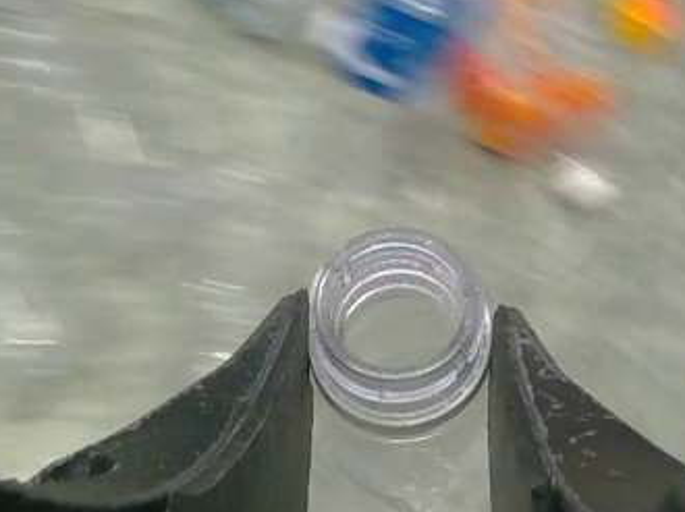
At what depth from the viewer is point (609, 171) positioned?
613mm

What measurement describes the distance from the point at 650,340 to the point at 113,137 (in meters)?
0.388

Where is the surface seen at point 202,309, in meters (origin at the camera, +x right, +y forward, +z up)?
(-0.081, 0.494, -0.031)

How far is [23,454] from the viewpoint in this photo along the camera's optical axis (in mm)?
443

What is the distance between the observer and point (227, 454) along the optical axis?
0.082 meters

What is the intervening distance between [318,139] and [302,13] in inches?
3.34

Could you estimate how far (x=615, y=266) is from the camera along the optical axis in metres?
0.580

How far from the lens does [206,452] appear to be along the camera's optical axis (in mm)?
84

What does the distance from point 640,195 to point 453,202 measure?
0.161 m

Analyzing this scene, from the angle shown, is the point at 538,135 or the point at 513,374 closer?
the point at 513,374

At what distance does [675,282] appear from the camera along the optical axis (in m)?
0.588

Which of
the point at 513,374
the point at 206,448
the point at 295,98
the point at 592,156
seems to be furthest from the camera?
the point at 592,156

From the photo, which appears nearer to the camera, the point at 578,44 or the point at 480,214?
the point at 480,214

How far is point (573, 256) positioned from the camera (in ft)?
1.888

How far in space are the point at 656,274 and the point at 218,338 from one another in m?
0.323

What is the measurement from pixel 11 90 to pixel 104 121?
0.057m

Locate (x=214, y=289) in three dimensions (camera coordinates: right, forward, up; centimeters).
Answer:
(-7.5, 50.1, -1.9)

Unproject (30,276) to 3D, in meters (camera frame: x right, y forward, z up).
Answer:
(-0.173, 0.478, -0.011)

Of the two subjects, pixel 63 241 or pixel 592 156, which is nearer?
pixel 63 241

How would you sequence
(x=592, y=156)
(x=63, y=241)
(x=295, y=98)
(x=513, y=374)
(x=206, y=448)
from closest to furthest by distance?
(x=206, y=448) < (x=513, y=374) < (x=63, y=241) < (x=295, y=98) < (x=592, y=156)

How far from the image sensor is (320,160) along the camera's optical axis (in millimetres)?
553

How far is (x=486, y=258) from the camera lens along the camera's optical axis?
0.556 metres

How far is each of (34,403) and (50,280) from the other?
6.9 cm
